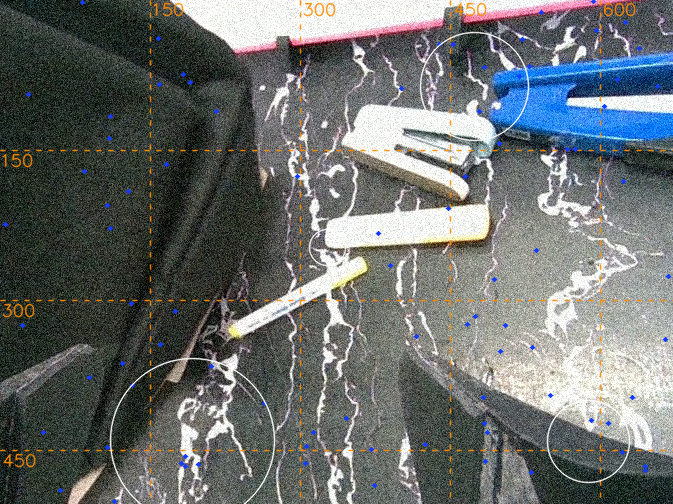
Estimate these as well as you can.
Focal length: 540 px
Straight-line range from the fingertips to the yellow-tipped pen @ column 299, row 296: 26.9 cm.
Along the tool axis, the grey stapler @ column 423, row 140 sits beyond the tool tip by 24.2 cm.
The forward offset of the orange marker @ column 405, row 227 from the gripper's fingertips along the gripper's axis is 19.6 cm.
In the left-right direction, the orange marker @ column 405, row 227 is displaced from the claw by 10.3 cm to the right.
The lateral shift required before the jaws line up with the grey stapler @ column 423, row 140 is 11.6 cm to the right.
